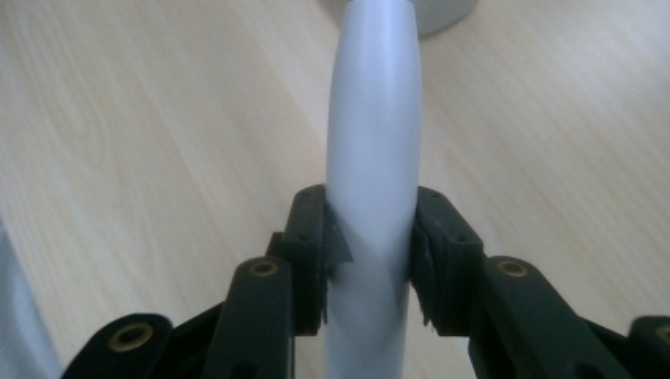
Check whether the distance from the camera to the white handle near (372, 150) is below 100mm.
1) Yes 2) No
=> 1
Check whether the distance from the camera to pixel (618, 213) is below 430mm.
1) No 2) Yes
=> 2
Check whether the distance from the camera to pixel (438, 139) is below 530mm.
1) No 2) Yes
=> 2
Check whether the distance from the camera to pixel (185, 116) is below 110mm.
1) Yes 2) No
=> 2
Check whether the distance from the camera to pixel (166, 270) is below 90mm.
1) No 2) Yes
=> 1
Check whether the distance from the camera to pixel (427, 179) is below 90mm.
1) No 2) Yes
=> 1
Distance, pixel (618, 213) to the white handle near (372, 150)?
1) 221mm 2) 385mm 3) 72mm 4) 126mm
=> 1
